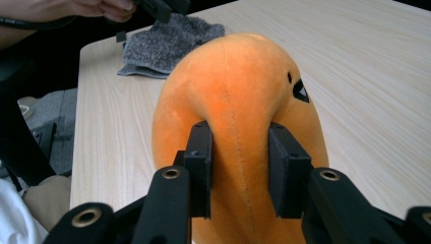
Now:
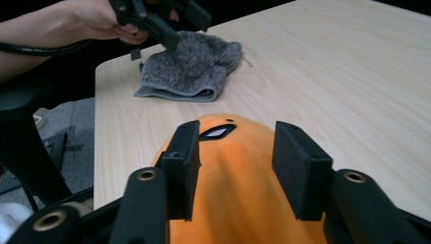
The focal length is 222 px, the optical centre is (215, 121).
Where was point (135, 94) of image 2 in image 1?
[118, 72]
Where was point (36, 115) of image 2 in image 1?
[23, 104]
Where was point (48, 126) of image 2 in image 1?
[36, 116]
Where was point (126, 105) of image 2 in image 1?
[109, 83]
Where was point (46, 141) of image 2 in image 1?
[34, 131]
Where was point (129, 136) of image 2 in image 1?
[110, 111]
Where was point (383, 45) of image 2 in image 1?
[359, 28]
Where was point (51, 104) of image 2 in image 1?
[39, 93]
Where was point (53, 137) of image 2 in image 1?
[41, 127]
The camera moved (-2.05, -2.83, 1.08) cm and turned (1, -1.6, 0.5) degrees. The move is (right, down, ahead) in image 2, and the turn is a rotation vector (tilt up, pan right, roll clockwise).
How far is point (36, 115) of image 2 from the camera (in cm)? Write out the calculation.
In image 1: (23, 104)
Lens distortion: small
Corrected for the turn = (23, 104) rotated by (-1, 1.6, -0.5) degrees = (34, 110)
Shift in y = 110 - 115 = -5 px, too small to triangulate
Estimated depth ≈ 148.7 cm
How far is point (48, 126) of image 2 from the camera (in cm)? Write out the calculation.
In image 1: (36, 116)
Lens distortion: small
Corrected for the turn = (36, 116) rotated by (-1, 1.6, -0.5) degrees = (46, 121)
Shift in y = 121 - 126 = -5 px, too small to triangulate
Estimated depth ≈ 142.5 cm
